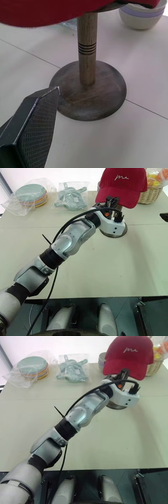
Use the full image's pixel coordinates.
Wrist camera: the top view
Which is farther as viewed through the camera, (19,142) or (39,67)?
(39,67)

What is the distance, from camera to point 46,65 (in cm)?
41.5

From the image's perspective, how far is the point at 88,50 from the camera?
283 millimetres

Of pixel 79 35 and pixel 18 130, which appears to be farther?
pixel 79 35

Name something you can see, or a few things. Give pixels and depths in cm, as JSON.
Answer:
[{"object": "hat stand", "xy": [86, 48], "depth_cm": 28.0}]

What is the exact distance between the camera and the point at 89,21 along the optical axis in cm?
23.7

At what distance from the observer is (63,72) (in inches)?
14.89

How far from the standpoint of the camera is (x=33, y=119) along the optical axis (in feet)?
0.227

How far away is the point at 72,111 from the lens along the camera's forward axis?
0.316 meters

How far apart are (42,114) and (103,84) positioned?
28.6 centimetres

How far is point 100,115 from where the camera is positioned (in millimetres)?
316

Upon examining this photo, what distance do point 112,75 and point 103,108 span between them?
8.7 centimetres

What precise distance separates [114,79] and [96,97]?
2.53 inches

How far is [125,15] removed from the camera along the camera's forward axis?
46.3 cm

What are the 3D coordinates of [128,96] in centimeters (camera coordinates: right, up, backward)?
(8.9, -2.5, -35.2)

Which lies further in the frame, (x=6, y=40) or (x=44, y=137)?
(x=6, y=40)

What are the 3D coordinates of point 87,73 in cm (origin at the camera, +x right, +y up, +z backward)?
(0.7, 2.0, -32.7)
